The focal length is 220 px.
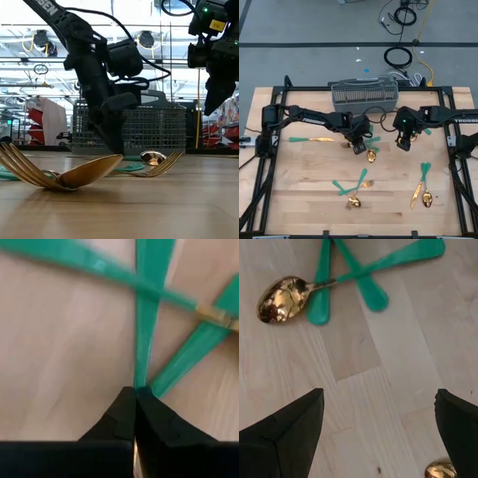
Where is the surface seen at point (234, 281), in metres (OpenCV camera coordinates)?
(0.065, -0.044, 0.123)

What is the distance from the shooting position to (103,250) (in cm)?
11.5

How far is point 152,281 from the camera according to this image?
0.377 feet

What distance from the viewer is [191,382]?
122 millimetres

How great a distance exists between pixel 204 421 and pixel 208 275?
0.08 meters

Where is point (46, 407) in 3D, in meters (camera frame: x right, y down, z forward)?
(-0.038, 0.026, 0.111)

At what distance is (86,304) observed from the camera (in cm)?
11.3

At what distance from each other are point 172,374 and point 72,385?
5.3cm

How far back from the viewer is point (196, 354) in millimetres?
118

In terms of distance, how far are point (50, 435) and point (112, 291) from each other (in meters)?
0.08

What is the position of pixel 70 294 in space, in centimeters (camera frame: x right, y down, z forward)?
(-2.6, -3.3, 11.2)

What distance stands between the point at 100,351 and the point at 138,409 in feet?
0.14

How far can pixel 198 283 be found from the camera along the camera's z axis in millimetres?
122

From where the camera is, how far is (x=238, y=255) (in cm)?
12.6

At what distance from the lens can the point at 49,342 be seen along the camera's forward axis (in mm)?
111

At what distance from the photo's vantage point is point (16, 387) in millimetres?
109

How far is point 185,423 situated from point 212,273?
95 millimetres

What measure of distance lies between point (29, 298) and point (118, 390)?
0.07m
